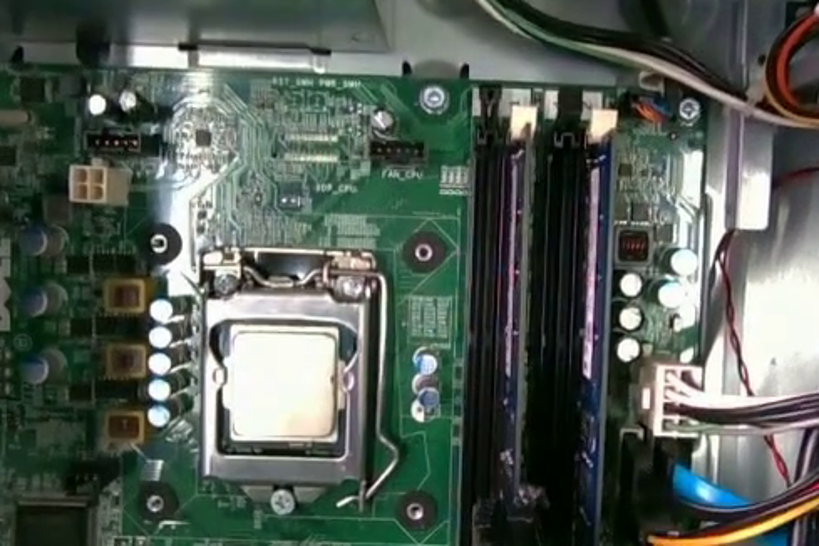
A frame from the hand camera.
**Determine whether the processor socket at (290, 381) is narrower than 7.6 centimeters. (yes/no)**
yes

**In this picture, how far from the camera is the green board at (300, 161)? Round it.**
19 centimeters

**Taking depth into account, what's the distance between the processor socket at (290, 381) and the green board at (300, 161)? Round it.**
6 centimeters

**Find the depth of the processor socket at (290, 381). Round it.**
19 centimeters

